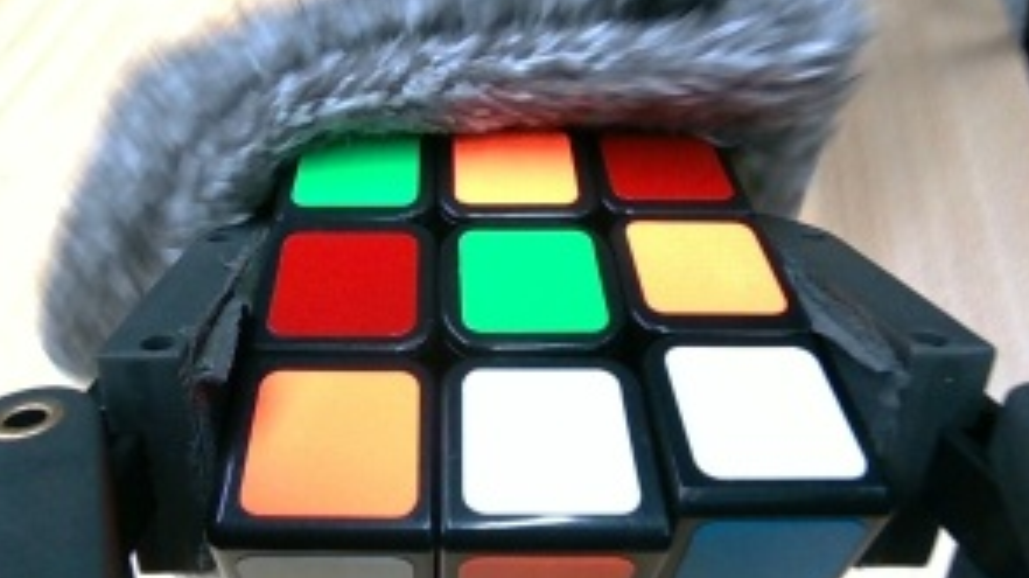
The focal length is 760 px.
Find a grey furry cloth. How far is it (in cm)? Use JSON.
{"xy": [645, 15], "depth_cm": 11.2}
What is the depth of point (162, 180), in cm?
11.7
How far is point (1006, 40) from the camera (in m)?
0.27
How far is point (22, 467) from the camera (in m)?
0.06
